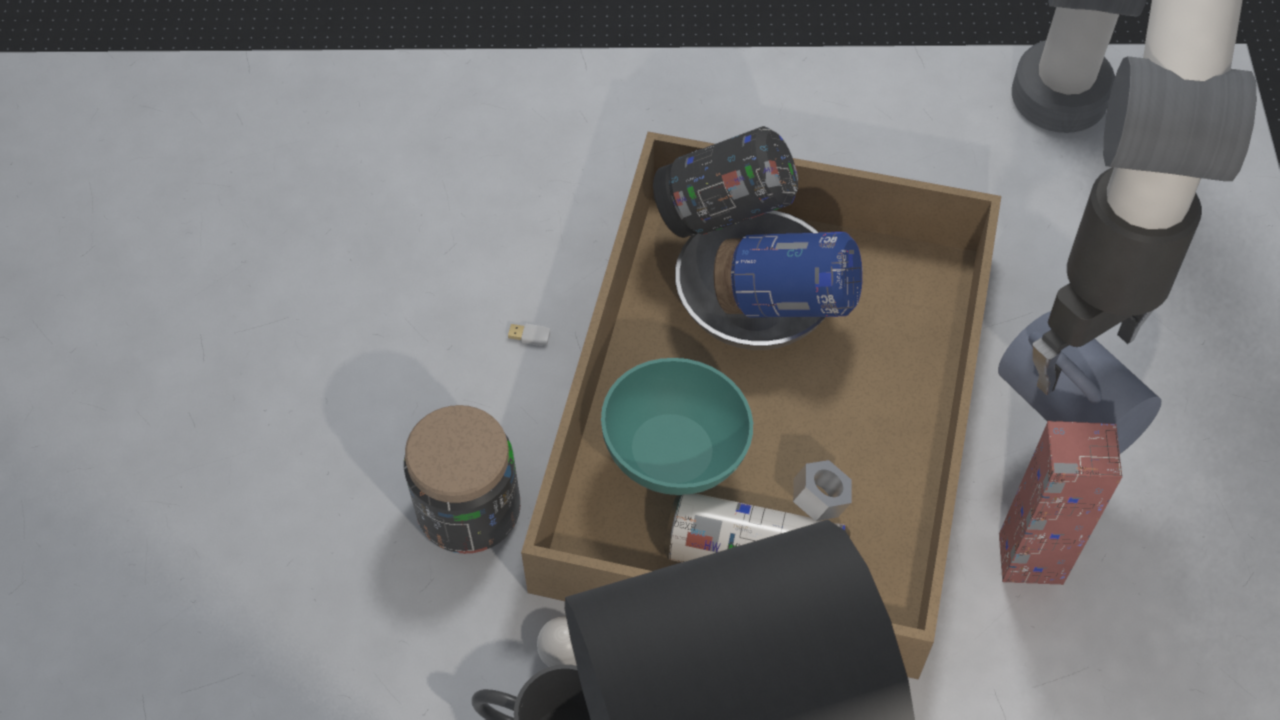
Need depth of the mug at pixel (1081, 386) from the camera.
roughly 1.13 m
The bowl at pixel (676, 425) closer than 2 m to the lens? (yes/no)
yes
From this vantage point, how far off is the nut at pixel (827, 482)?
roughly 1.23 m
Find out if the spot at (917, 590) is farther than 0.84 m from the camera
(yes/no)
yes
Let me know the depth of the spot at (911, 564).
roughly 1.24 m
